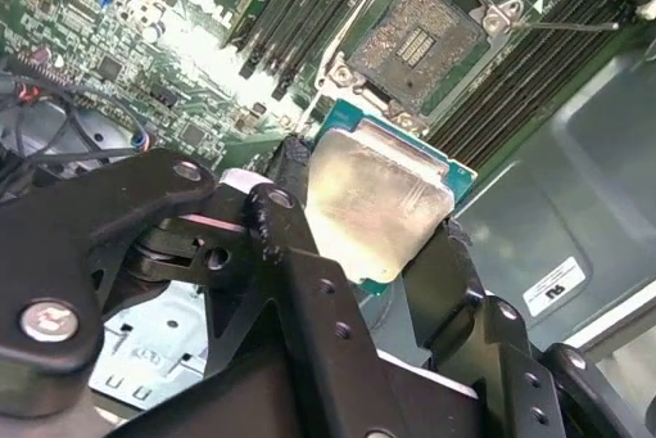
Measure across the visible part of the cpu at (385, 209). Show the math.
Actual size ≈ 4.1 cm
Opposite edges: (309, 166), (431, 236)
Size in pixels = √((431 − 309)² + (236 − 166)²) = 141 px
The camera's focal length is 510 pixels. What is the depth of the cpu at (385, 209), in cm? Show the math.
Depth = focal length × actual size / size in pixels = 510 × 4.1 / 141 = 14.8 cm
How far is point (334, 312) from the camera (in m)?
0.081
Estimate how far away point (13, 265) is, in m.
0.065
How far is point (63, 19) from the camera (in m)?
0.274
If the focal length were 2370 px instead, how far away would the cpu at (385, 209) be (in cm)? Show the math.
Depth = focal length × actual size / size in pixels = 2370 × 4.1 / 141 = 68.9 cm
